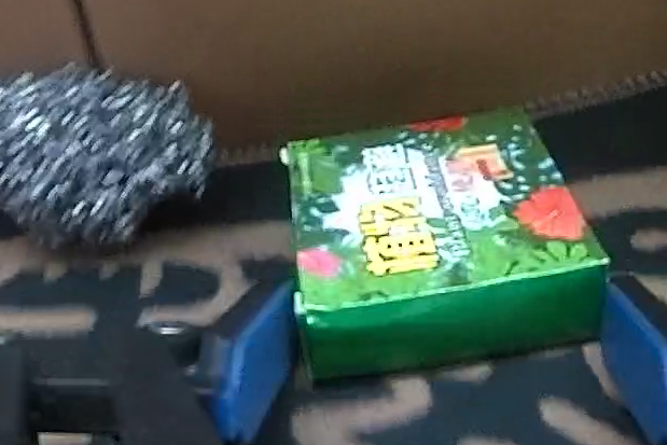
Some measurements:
Side to side, the width of the green floral box is about 5cm.
The distance between the lens and the green floral box is 14cm.
